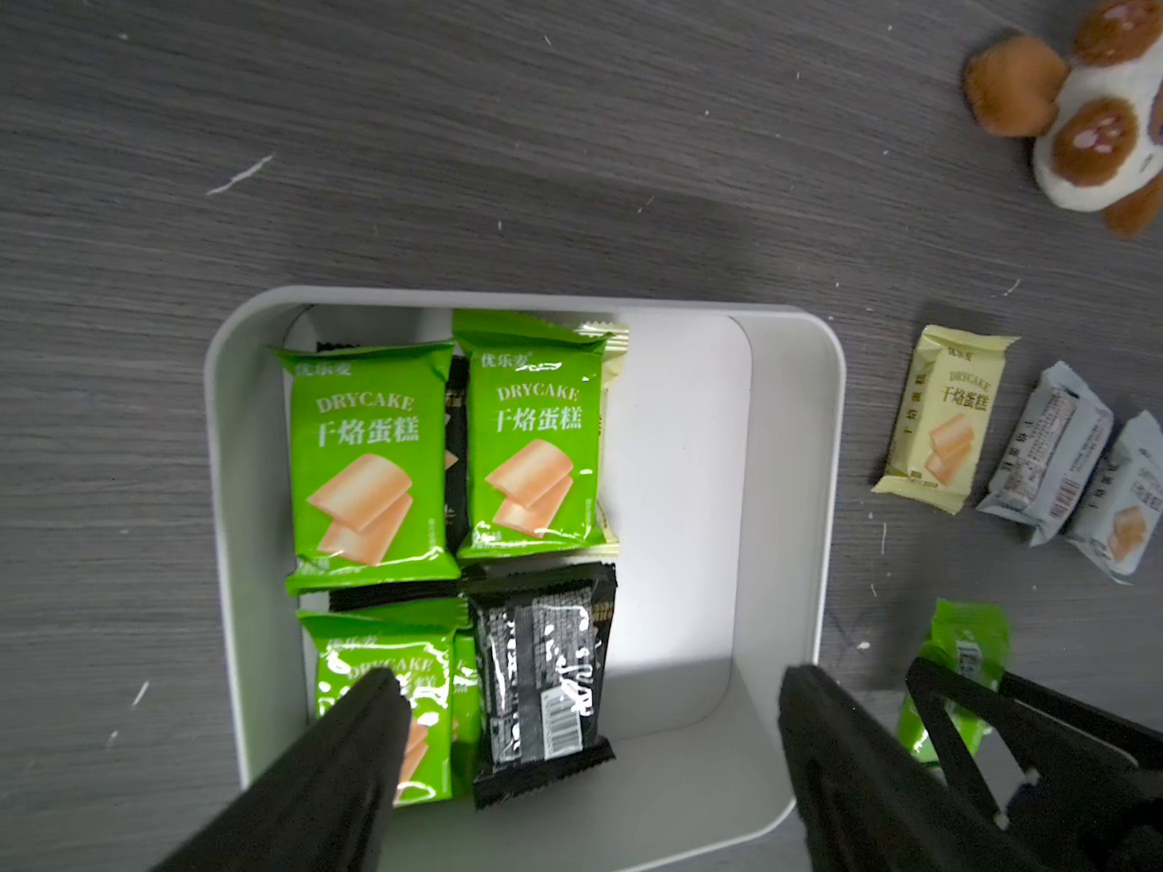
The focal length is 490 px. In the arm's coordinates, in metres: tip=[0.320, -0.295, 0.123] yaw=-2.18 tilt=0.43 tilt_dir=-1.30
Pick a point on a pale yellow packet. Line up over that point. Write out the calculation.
Pale yellow packet: at (956, 361)
Going straight down, the gripper lands at: (514, 550)
Gap right in the image ≈ 0.213 m
Gap up in the image ≈ 0.058 m
Image right, in the arm's axes = (cos(yaw), sin(yaw)) = (cos(-2.18), sin(-2.18)) = (-0.572, -0.820)
Image up, in the arm's axes = (-sin(yaw), cos(yaw)) = (0.820, -0.572)
Move = gap right × image right + gap up × image up = 0.213 × (-0.572, -0.820) + 0.058 × (0.820, -0.572) = (-0.074, -0.208) m
Goal = tip + move = (0.320, -0.295) + (-0.074, -0.208) = (0.246, -0.503) m
Distance to move = √((-0.074)² + (-0.208)²) = 0.221 m
Lined up before moving (within 0.02 m)? 0.221 ≥ 0.02, so no
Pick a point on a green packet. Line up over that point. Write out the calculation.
Green packet: at (364, 395)
Going straight down, the gripper lands at: (514, 550)
Gap right in the image ≈ -0.045 m
Gap up in the image ≈ 0.052 m
Image right, in the arm's axes = (cos(yaw), sin(yaw)) = (cos(-2.18), sin(-2.18)) = (-0.572, -0.820)
Image up, in the arm's axes = (-sin(yaw), cos(yaw)) = (0.820, -0.572)
Move = gap right × image right + gap up × image up = -0.045 × (-0.572, -0.820) + 0.052 × (0.820, -0.572) = (0.068, 0.007) m
Goal = tip + move = (0.320, -0.295) + (0.068, 0.007) = (0.388, -0.288) m
Distance to move = √(0.068² + 0.007²) = 0.068 m
Lined up before moving (within 0.02 m)? 0.068 ≥ 0.02, so no
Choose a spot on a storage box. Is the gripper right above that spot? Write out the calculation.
Storage box: at (724, 416)
Going straight down, the gripper lands at: (514, 550)
Gap right in the image ≈ 0.098 m
Gap up in the image ≈ 0.036 m
Image right, in the arm's axes = (cos(yaw), sin(yaw)) = (cos(-2.18), sin(-2.18)) = (-0.572, -0.820)
Image up, in the arm's axes = (-sin(yaw), cos(yaw)) = (0.820, -0.572)
Move = gap right × image right + gap up × image up = 0.098 × (-0.572, -0.820) + 0.036 × (0.820, -0.572) = (-0.027, -0.101) m
Goal = tip + move = (0.320, -0.295) + (-0.027, -0.101) = (0.293, -0.396) m
Distance to move = √((-0.027)² + (-0.101)²) = 0.105 m
Lined up (within 0.02 m)? 0.105 ≥ 0.02, so no
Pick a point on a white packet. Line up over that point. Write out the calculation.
White packet: at (1038, 480)
Going straight down, the gripper lands at: (514, 550)
Gap right in the image ≈ 0.280 m
Gap up in the image ≈ -0.001 m
Image right, in the arm's axes = (cos(yaw), sin(yaw)) = (cos(-2.18), sin(-2.18)) = (-0.572, -0.820)
Image up, in the arm's axes = (-sin(yaw), cos(yaw)) = (0.820, -0.572)
Move = gap right × image right + gap up × image up = 0.280 × (-0.572, -0.820) + (-0.001) × (0.820, -0.572) = (-0.161, -0.229) m
Goal = tip + move = (0.320, -0.295) + (-0.161, -0.229) = (0.159, -0.524) m
Distance to move = √((-0.161)² + (-0.229)²) = 0.280 m
Lined up before moving (within 0.02 m)? 0.280 ≥ 0.02, so no
